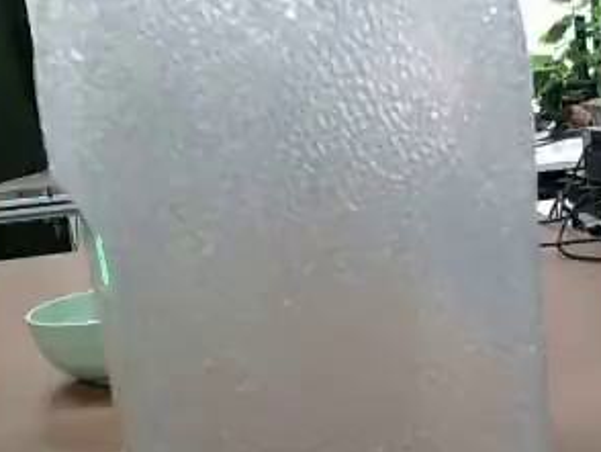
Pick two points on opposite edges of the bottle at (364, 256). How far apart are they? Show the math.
Physical size ≈ 7.0 cm
Endpoints: (110, 273), (537, 246)
Size in the image = √((537 − 110)² + (273 − 246)²) = 428 px
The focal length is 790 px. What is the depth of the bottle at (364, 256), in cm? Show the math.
Depth = focal length × physical size / size in the image = 790 × 7.0 / 428 = 12.9 cm
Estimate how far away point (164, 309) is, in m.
0.12
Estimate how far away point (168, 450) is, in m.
0.13
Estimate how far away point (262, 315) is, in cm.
12.0
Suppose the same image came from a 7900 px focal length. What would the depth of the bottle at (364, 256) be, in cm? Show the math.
Depth = focal length × physical size / size in the image = 7900 × 7.0 / 428 = 129.2 cm
